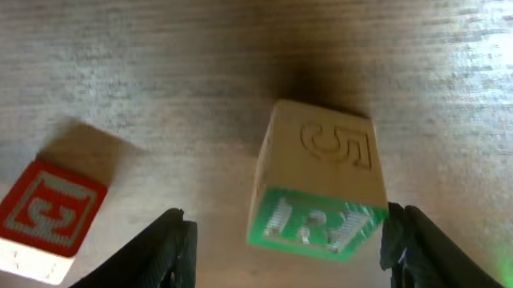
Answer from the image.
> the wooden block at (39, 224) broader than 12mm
Yes.
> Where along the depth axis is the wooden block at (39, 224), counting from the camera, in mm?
119mm.
